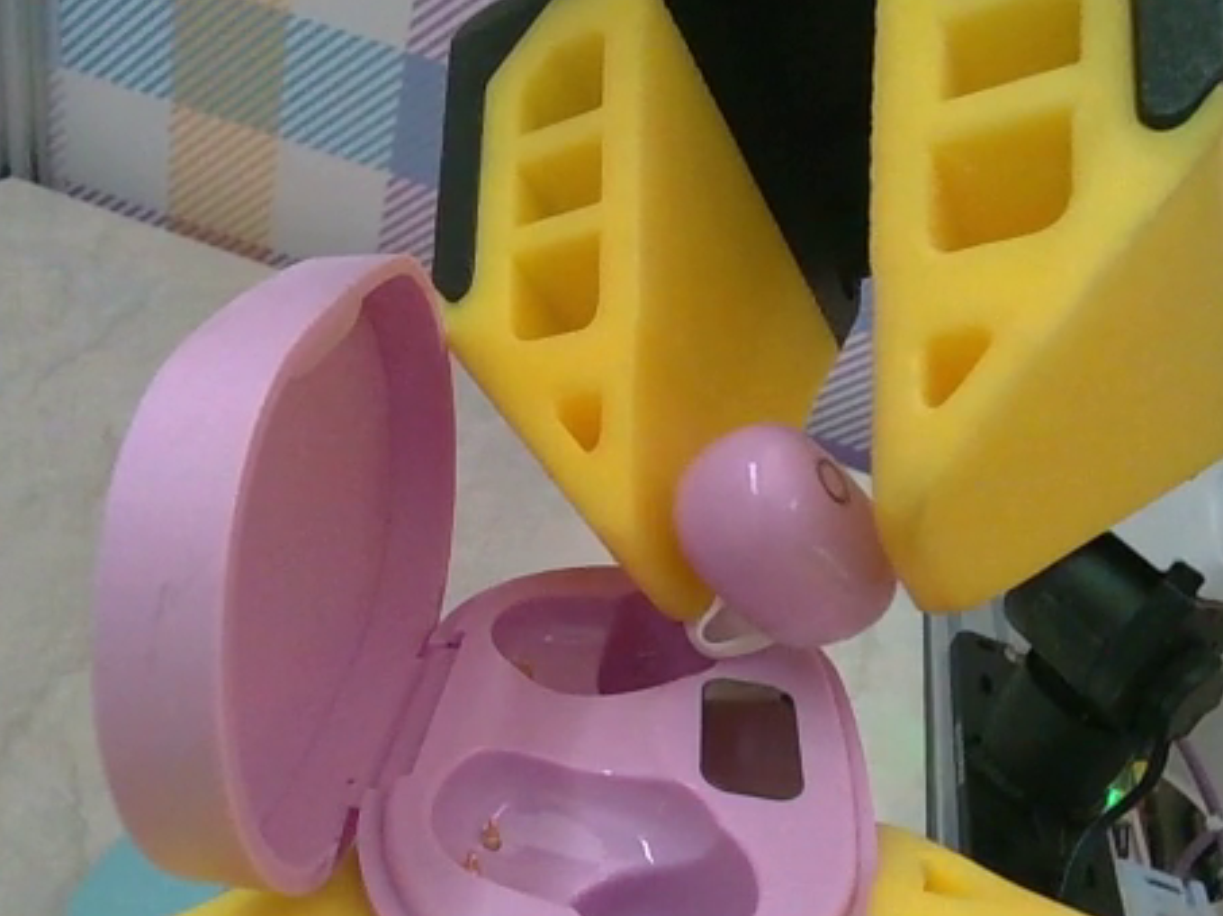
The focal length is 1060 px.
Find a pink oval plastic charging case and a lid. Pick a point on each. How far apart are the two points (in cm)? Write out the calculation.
Pink oval plastic charging case: at (608, 828), depth ≈ 8.1 cm
Lid: at (279, 522), depth ≈ 7.6 cm
Difference across the image ≈ 3.3 cm
Depth difference = 8.1 − 7.6 = 0.5 cm
Total distance = √(difference across the image² + depth difference²) = √(3.3² + 0.5²) = 3.3 cm
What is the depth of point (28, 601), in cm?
45.3
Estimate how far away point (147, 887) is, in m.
0.336
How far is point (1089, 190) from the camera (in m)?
0.074
